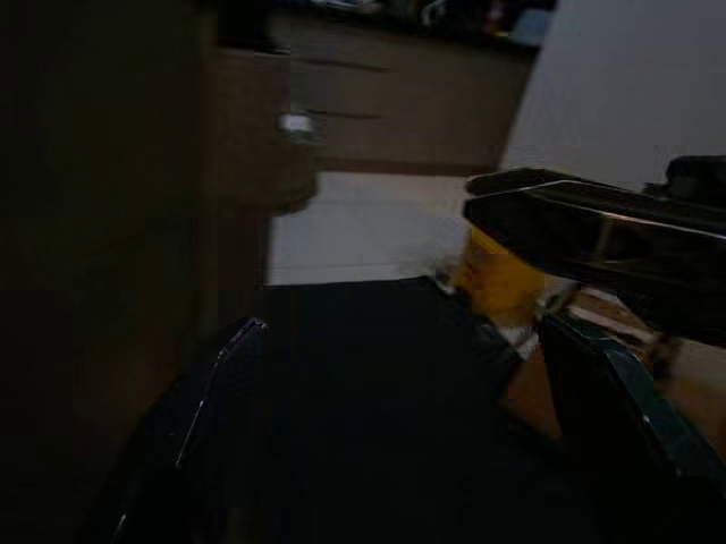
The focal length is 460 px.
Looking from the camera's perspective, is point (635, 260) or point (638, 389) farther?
point (635, 260)

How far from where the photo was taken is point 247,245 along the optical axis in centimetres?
40.3

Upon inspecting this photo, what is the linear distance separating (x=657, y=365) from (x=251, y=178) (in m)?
1.03

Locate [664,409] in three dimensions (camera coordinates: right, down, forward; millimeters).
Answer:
(46, 23, 73)

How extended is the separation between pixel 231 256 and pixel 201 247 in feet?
0.09

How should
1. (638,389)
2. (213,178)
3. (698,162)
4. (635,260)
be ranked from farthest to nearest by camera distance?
1. (213,178)
2. (698,162)
3. (635,260)
4. (638,389)

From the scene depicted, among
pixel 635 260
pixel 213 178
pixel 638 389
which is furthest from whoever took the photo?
pixel 213 178

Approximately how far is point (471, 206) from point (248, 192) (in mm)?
278

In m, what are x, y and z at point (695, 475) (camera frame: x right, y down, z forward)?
(0.045, 0.029, 0.064)

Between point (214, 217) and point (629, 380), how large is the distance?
352 mm

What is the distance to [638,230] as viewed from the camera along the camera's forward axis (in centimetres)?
10.9

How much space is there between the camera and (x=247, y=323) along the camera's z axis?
99 millimetres

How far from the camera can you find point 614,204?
0.371 ft

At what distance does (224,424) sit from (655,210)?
0.11 m

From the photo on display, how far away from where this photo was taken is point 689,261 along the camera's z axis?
0.11 metres

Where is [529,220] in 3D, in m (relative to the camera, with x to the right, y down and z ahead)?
(0.042, -0.012, 0.122)

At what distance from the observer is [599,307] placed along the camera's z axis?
3.588ft

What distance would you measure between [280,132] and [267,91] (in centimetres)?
3.2

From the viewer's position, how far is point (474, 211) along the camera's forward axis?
0.430ft

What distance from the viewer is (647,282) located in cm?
11.4

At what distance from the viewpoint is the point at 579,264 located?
0.12 m

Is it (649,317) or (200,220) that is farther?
(200,220)
